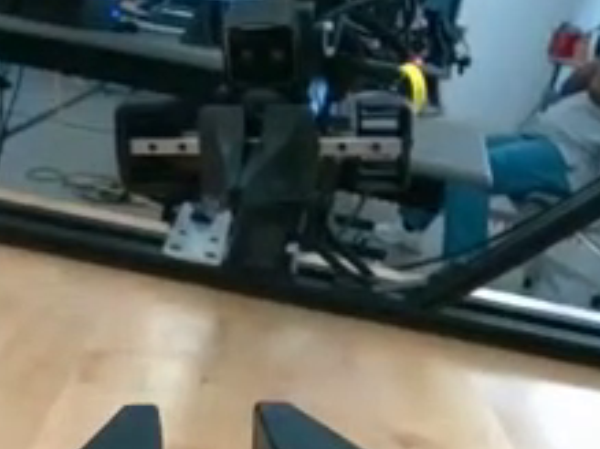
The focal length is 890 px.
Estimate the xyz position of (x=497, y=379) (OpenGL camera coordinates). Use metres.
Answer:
(0.147, -0.120, -0.711)

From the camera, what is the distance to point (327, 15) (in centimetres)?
60.2

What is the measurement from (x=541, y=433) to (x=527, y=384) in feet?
0.300

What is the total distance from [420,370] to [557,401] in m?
0.103

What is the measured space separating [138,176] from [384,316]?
0.287m

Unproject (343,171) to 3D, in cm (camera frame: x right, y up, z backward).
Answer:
(2.5, 3.3, -58.0)

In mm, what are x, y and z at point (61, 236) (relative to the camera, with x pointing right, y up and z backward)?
(-208, -10, -755)

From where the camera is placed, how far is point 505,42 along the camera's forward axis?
4.463 m

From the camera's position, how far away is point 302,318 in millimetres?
741

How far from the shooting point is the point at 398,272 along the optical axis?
0.813 metres

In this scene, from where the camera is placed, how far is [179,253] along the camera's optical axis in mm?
770

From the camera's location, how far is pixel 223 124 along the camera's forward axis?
1.798ft

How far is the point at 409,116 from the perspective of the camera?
1.829 feet

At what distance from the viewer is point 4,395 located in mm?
491

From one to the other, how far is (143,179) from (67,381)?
14.5cm

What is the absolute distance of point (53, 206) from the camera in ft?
2.757
